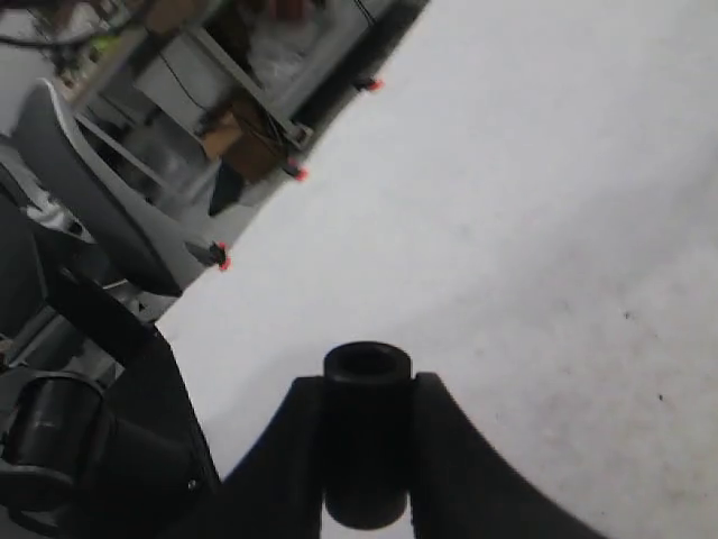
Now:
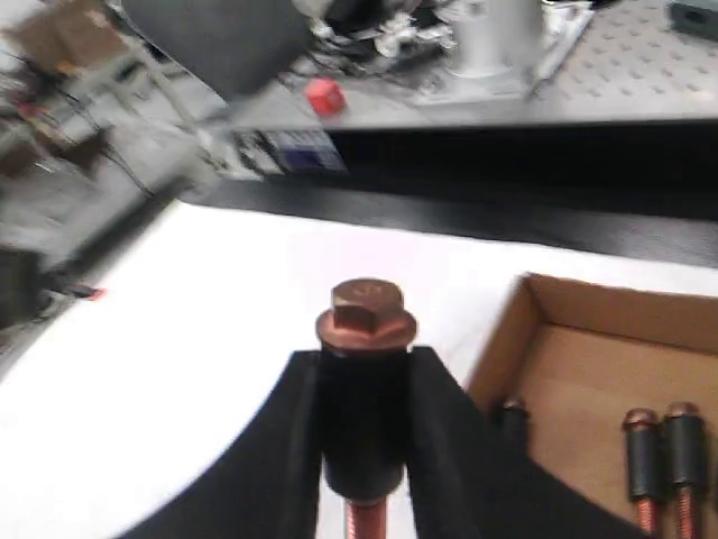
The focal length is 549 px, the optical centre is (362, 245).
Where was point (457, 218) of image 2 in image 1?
out of view
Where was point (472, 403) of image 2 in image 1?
on the gripper
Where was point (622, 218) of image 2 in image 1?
out of view
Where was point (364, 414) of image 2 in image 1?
moved
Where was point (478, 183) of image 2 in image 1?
out of view
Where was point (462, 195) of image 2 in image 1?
out of view
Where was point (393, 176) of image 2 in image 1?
out of view
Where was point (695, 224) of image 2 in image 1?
out of view
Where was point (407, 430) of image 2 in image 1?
on the gripper
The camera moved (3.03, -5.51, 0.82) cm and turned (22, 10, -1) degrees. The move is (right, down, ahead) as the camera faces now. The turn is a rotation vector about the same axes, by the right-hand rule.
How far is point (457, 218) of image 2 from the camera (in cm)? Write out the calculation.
Same point in image 1: out of view, so can't triangulate
Depth ~ 68.4 cm
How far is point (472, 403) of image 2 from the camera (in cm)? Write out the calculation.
Same point in image 1: it moves with the camera, so can't triangulate
Depth ~ 10.0 cm
